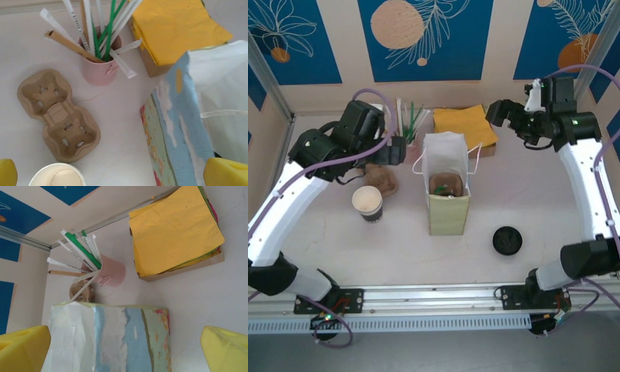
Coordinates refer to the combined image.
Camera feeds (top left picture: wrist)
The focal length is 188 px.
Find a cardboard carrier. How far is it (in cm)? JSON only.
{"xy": [59, 115], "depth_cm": 39.4}
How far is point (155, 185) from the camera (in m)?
0.409
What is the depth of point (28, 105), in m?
0.400
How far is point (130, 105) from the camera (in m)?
0.463
